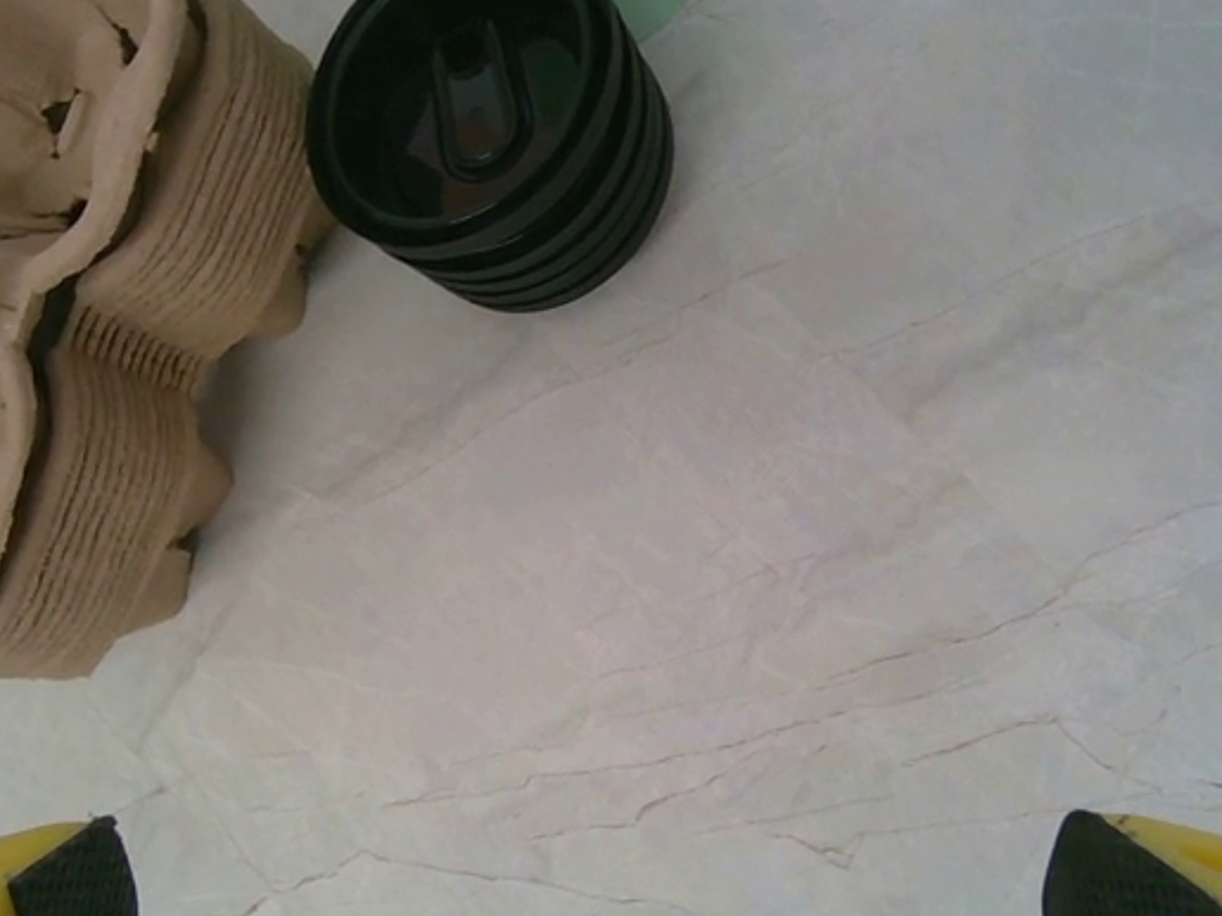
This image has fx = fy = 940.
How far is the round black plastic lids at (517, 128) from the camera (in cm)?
26.0
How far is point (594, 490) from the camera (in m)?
0.28
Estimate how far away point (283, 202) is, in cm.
27.0
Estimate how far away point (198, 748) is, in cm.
31.8
